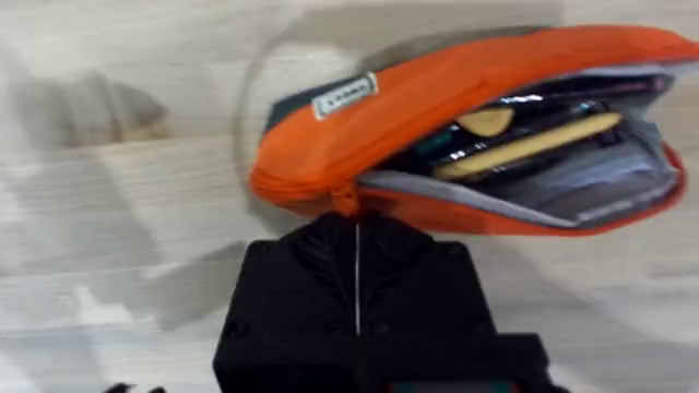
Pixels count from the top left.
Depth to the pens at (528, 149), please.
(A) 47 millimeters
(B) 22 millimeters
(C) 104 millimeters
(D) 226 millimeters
D
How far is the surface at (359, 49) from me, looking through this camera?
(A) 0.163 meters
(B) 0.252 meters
B
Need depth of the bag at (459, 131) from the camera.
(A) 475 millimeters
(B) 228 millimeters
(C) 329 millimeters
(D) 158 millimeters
B
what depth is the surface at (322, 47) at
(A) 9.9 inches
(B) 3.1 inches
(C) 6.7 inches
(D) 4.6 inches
A
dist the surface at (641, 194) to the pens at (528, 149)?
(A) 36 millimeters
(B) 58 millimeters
B
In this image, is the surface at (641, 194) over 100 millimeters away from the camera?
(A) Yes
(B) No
A
